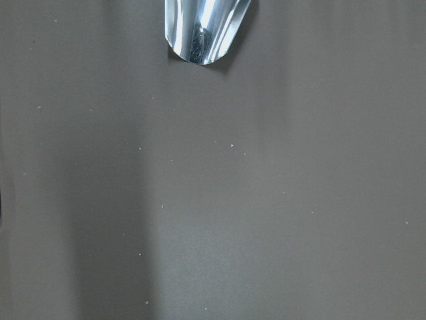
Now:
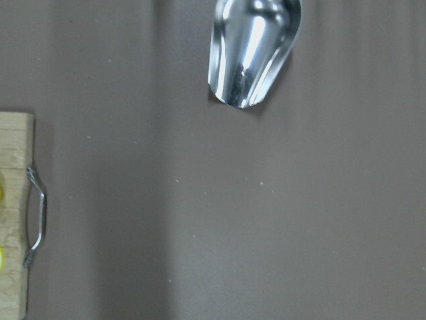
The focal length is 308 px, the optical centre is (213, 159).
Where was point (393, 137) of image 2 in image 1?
[370, 87]
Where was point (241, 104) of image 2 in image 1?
[203, 60]
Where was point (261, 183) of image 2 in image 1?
[231, 146]
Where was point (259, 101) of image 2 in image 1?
[223, 54]
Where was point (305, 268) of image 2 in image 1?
[283, 231]
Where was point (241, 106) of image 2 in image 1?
[204, 62]
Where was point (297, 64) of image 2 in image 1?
[264, 12]
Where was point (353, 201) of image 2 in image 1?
[330, 158]
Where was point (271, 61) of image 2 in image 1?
[233, 10]
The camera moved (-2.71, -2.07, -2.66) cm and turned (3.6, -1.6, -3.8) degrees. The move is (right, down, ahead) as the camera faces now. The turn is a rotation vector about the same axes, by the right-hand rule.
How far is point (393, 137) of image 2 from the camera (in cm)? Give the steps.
In image 1: (370, 87)
Lens distortion: small
Corrected for the turn = (370, 87) rotated by (-3.6, 1.6, 3.8) degrees = (383, 117)
Shift in y = 117 - 137 = -20 px
Pixels from centre = 117 - 159 = -42 px
Depth = (focal length * move down - pixels from centre * move ahead) / shift = (308 * (-2.07) - (-42) * (-2.66)) / (-20) = (-637.56 - 111.72) / (-20) = -749.28 / (-20) = 37.5 cm
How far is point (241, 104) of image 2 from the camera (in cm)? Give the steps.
In image 1: (203, 60)
Lens distortion: small
Corrected for the turn = (203, 60) rotated by (-3.6, 1.6, 3.8) degrees = (218, 81)
Shift in x = 218 - 241 = -23 px
Pixels from centre = 218 - 213 = 5 px
Depth = (focal length * move right - pixels from centre * move ahead) / shift = (308 * (-2.71) - 5 * (-2.66)) / (-23) = (-834.68 - (-13.3)) / (-23) = -821.38 / (-23) = 35.7 cm
